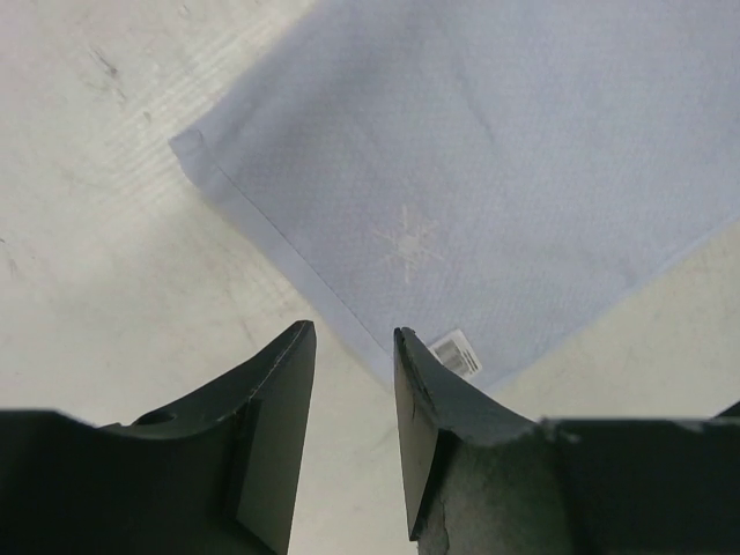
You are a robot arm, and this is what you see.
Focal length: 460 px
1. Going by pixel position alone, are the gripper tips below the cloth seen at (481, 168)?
Yes.
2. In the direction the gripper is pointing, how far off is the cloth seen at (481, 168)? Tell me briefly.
11.4 cm more.
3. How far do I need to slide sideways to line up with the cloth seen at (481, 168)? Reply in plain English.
Roughly 6.2 cm to the right for the cloth seen at (481, 168).
